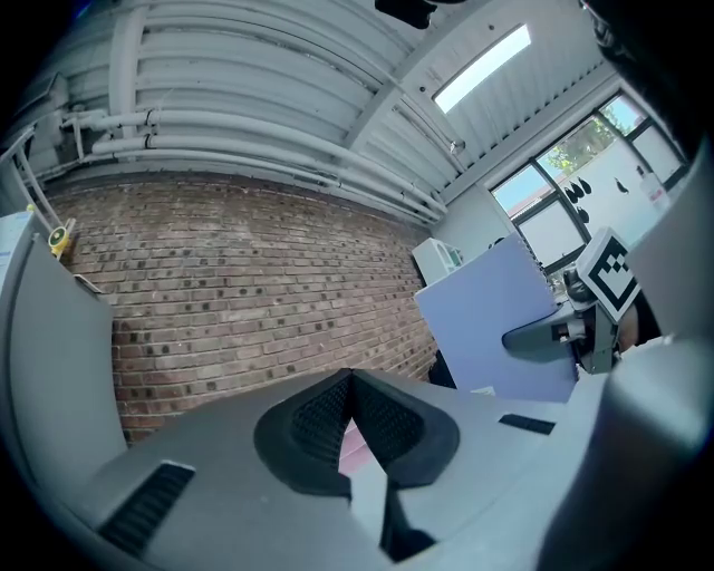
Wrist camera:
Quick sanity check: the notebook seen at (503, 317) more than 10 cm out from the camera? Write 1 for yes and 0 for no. 1
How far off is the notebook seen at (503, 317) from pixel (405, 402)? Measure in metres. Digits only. 0.218
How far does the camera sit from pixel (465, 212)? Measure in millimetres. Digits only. 2328
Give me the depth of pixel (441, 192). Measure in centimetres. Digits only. 254.8
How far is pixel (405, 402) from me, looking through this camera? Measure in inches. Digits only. 2.6
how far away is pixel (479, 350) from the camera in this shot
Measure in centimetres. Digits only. 21.0
